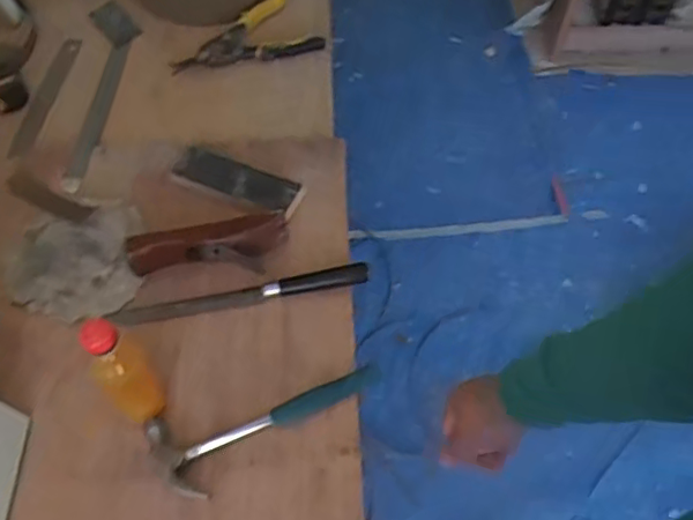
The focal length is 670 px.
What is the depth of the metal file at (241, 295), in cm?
80.5
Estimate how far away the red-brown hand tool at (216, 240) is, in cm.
82.2
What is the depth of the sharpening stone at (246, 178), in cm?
90.4
